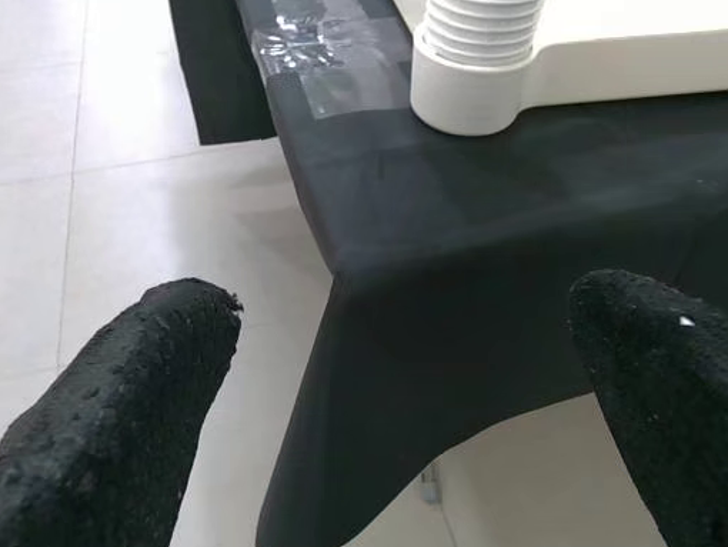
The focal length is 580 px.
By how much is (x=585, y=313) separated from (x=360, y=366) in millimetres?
149

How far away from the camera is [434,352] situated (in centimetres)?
25.1

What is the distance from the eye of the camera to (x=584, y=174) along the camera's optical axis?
0.26 m

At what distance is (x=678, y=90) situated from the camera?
29.5 cm

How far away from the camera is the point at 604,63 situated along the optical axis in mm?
273

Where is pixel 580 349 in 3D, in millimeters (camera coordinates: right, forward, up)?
(38, 102, -13)

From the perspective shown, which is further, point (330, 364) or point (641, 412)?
point (330, 364)

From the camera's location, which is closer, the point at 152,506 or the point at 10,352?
the point at 152,506

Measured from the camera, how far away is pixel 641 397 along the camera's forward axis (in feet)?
0.27

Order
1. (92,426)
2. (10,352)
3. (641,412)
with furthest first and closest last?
(10,352)
(641,412)
(92,426)

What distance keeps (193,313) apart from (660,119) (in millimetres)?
278

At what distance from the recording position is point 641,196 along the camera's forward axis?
249mm

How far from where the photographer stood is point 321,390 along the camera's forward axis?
23.8 cm

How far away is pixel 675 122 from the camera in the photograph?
285mm

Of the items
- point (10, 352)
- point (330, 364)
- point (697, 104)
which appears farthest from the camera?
point (10, 352)

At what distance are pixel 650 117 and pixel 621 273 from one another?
0.23 metres

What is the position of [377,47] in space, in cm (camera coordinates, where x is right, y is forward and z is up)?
(0.7, 32.9, 13.1)

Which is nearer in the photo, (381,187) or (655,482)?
(655,482)

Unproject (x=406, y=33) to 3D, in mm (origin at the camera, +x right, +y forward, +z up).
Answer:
(25, 341, 144)

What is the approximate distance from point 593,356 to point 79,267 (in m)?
1.06

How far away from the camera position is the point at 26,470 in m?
0.06

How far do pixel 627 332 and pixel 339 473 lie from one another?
0.20 meters

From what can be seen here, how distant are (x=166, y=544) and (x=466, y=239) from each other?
0.568ft
